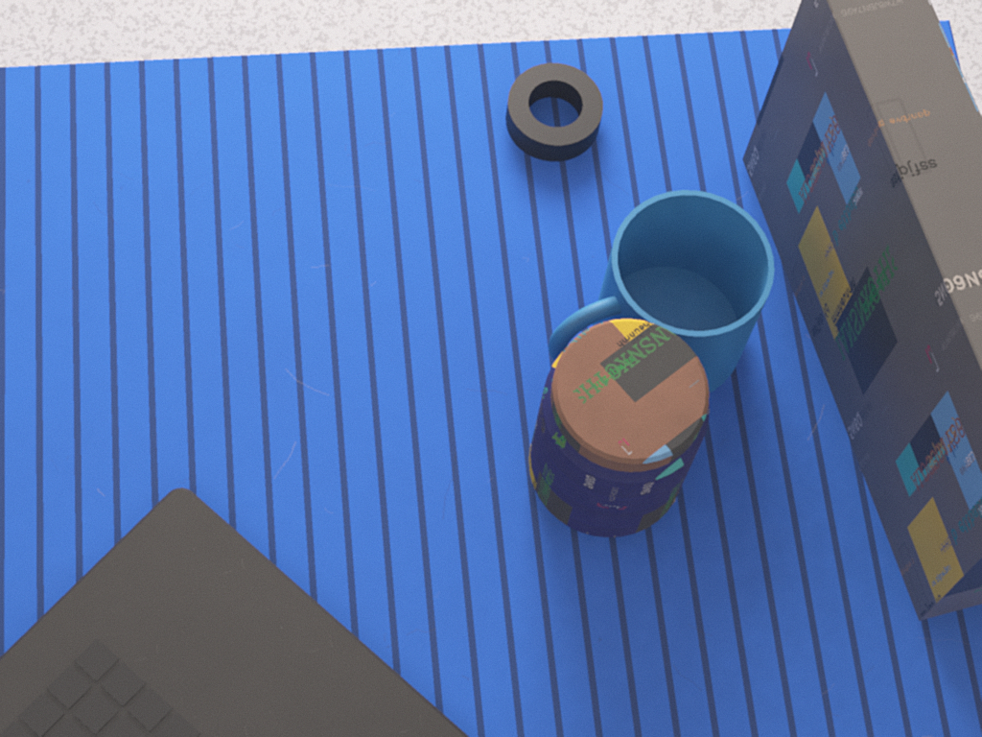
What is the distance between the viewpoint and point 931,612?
0.979m

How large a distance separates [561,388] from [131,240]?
28.8cm

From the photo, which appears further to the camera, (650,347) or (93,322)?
(93,322)

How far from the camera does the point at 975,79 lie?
6.295ft

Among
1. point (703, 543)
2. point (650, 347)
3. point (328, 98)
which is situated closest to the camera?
point (650, 347)

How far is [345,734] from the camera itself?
935 mm

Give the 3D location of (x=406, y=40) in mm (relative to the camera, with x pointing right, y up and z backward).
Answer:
(-86, 333, -1893)

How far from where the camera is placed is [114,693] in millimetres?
935

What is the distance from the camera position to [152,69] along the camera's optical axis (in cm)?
109.7

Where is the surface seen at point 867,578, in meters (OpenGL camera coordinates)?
(0.202, -0.113, -0.999)

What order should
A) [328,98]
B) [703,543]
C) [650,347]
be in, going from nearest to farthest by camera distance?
1. [650,347]
2. [703,543]
3. [328,98]

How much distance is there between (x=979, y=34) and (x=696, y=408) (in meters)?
1.168

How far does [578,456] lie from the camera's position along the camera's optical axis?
91.6cm

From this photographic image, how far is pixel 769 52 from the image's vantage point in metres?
1.130

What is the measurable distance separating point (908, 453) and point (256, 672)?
0.351 meters

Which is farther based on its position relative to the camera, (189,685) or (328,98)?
(328,98)

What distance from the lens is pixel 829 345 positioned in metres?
1.027

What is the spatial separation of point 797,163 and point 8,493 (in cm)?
45.9

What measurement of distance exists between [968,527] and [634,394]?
17.3 cm

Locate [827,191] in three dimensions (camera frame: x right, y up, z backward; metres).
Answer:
(0.177, 0.093, -0.976)

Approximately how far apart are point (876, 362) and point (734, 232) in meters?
0.105

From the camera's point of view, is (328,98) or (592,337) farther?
(328,98)

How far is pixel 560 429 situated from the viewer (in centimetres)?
91.5
